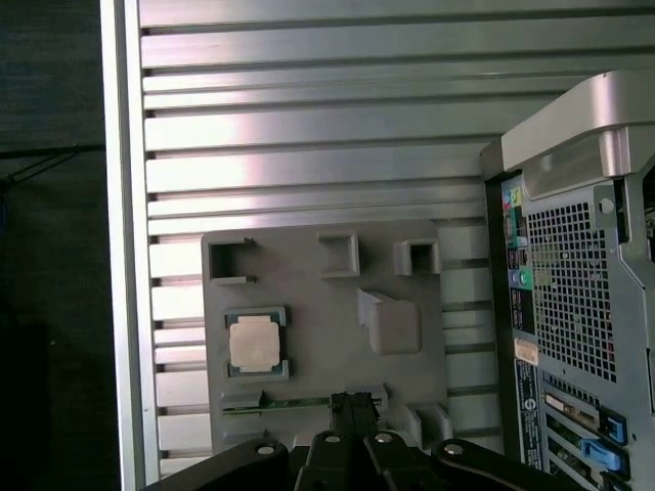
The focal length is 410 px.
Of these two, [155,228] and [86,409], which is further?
[86,409]

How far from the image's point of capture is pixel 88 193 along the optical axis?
1225 millimetres

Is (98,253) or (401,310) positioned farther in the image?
(98,253)

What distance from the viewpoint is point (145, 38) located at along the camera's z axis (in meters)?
0.385

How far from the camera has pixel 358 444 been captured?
120 millimetres

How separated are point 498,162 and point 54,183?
131.9 centimetres

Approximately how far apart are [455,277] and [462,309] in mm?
31

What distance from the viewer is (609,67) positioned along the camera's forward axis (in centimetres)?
39.3

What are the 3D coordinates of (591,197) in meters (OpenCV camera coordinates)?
(0.165, -0.032, 0.249)

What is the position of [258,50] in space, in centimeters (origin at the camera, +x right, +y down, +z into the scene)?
(-6.4, -19.0, 38.6)

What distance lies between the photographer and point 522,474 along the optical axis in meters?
0.095

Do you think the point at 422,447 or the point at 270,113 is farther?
the point at 270,113

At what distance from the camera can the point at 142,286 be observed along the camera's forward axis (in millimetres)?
377

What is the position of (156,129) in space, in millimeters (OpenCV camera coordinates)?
(-160, -114, 382)

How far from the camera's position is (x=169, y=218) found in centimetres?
38.1

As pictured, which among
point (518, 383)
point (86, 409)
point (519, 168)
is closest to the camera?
point (519, 168)

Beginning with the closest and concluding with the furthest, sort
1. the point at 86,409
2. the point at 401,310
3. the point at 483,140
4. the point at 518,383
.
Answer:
the point at 401,310
the point at 518,383
the point at 483,140
the point at 86,409

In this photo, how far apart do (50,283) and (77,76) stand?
2.108 feet

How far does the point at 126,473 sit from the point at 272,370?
0.171 m

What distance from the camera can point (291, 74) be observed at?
0.386 metres

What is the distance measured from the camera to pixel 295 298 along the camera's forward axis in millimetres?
373

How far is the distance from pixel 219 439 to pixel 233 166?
0.251 m

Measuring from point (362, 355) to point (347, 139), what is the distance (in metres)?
0.202
